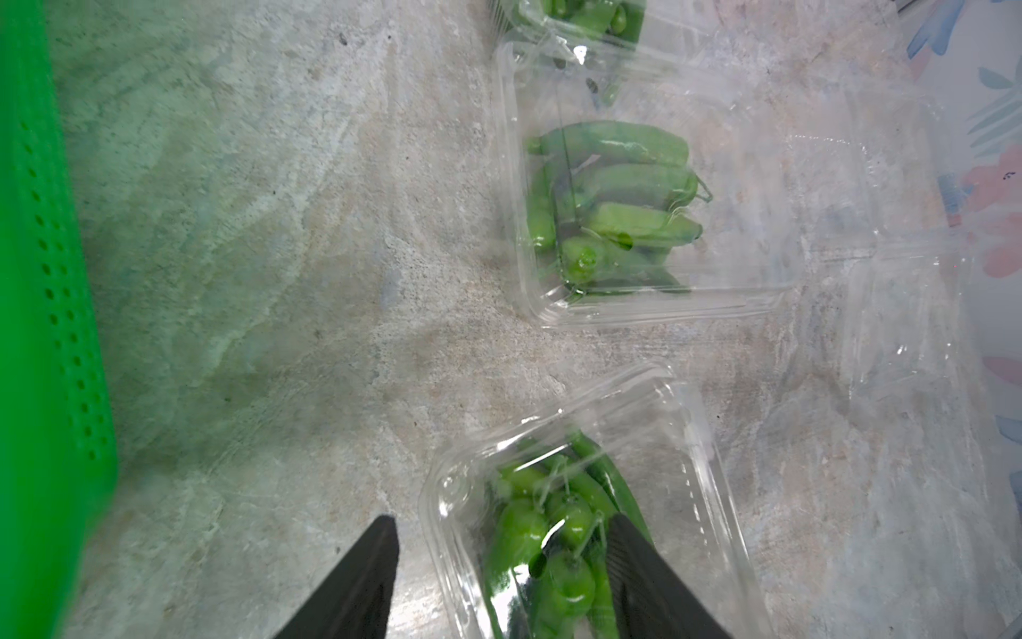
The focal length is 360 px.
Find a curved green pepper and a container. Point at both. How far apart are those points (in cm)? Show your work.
Curved green pepper: pixel (629, 142), depth ≈ 20.7 cm
Container: pixel (636, 411), depth ≈ 23.2 cm
Gap across the image ≈ 15.2 cm
Depth gap = 23.2 − 20.7 = 2.5 cm
Total distance = √(gap across the image² + depth gap²) = √(15.2² + 2.5²) = 15.4 cm
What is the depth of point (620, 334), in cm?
23.6
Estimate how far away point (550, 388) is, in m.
0.212
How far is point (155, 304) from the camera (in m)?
0.151
